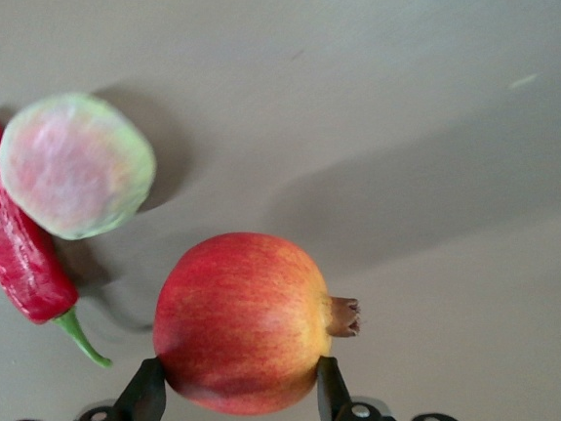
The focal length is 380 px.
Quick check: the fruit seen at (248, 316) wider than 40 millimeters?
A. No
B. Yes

B.

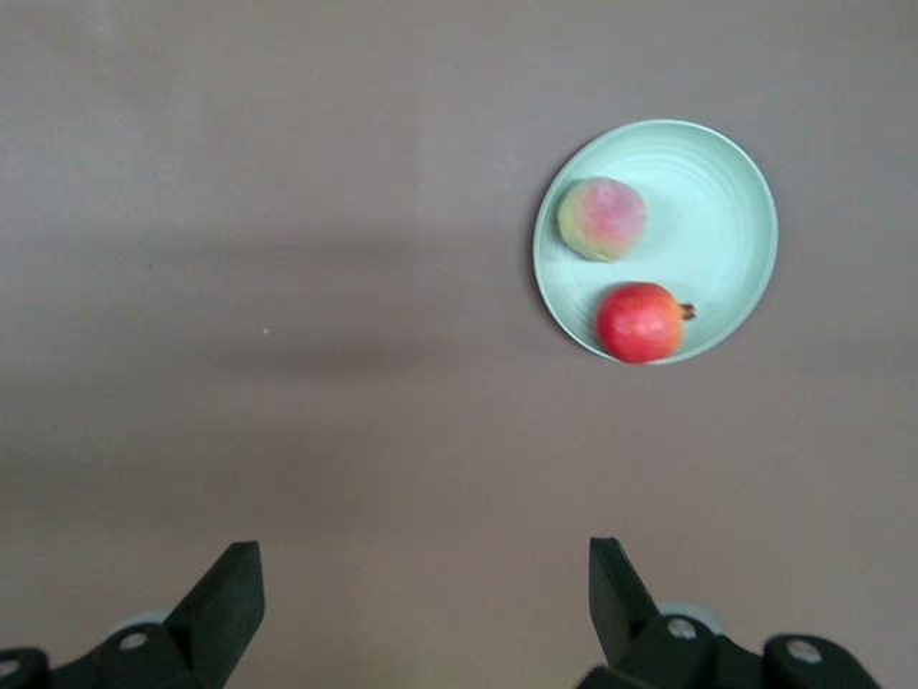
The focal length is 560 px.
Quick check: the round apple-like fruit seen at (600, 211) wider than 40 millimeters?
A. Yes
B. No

A.

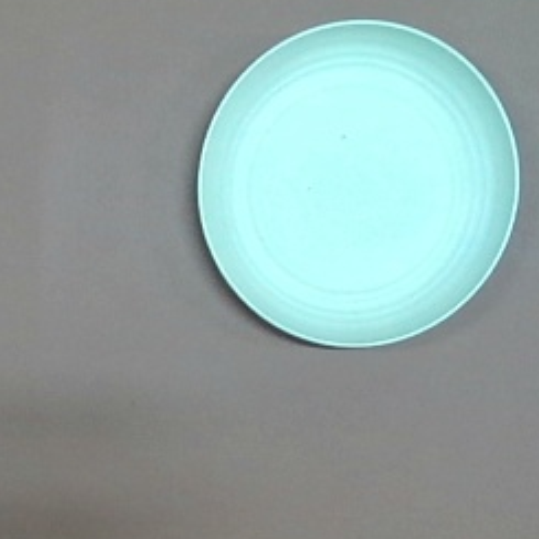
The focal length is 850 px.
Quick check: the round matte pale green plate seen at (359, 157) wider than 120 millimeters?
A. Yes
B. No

A.

